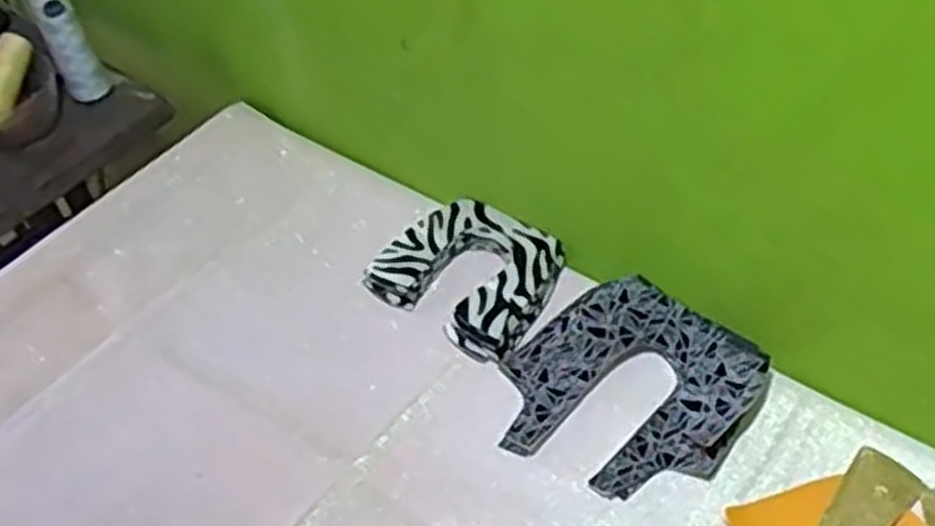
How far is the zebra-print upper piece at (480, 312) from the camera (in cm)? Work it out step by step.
Opposite edges: (404, 229), (541, 315)
Actual span: about 14.4 cm
Apparent span = sqrt((541 - 404)^2 + (315 - 229)^2) = 162 px
Focal length: about 970 px
Distance from the camera = focal length * actual span / apparent span = 970 * 14.4 / 162 = 86.2 cm
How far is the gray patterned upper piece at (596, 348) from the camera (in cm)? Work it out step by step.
Opposite edges: (512, 351), (716, 473)
Actual span: about 19.0 cm
Apparent span = sqrt((716 - 512)^2 + (473 - 351)^2) = 238 px
Distance from the camera = focal length * actual span / apparent span = 970 * 19.0 / 238 = 77.4 cm
